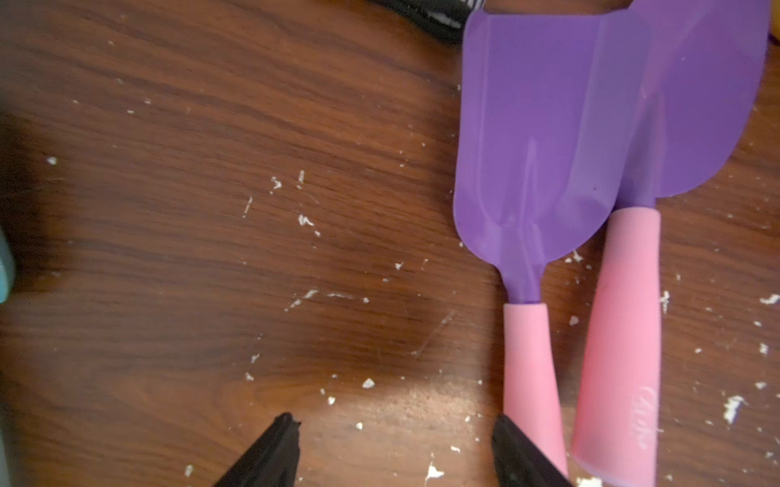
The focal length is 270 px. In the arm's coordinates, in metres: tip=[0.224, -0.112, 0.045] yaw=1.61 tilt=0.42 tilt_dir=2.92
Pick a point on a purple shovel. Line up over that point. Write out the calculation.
Purple shovel: pixel (551, 72)
Going straight down, the gripper lands at: (382, 374)
Gap right in the picture: about 0.065 m
Gap up in the picture: about 0.118 m
Picture right, in the arm's axes = (cos(yaw), sin(yaw)) = (cos(1.61), sin(1.61)) = (-0.039, 0.999)
Picture up, in the arm's axes = (-sin(yaw), cos(yaw)) = (-0.999, -0.039)
Move = gap right * picture right + gap up * picture up = 0.065 * (-0.039, 0.999) + 0.118 * (-0.999, -0.039) = (-0.120, 0.060) m
Goal = tip + move = (0.224, -0.112) + (-0.120, 0.060) = (0.104, -0.052) m
Distance to move = sqrt((-0.120)^2 + 0.060^2) = 0.134 m
Lined up before the move (within 0.02 m)? 0.134 >= 0.02, so no
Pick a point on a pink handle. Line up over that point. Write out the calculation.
Pink handle: pixel (616, 423)
Going straight down, the gripper lands at: (382, 374)
Gap right in the picture: about 0.083 m
Gap up in the picture: about -0.005 m
Picture right, in the arm's axes = (cos(yaw), sin(yaw)) = (cos(1.61), sin(1.61)) = (-0.039, 0.999)
Picture up, in the arm's axes = (-sin(yaw), cos(yaw)) = (-0.999, -0.039)
Move = gap right * picture right + gap up * picture up = 0.083 * (-0.039, 0.999) + (-0.005) * (-0.999, -0.039) = (0.002, 0.083) m
Goal = tip + move = (0.224, -0.112) + (0.002, 0.083) = (0.226, -0.029) m
Distance to move = sqrt(0.002^2 + 0.083^2) = 0.083 m
Lined up before the move (within 0.02 m)? 0.083 >= 0.02, so no
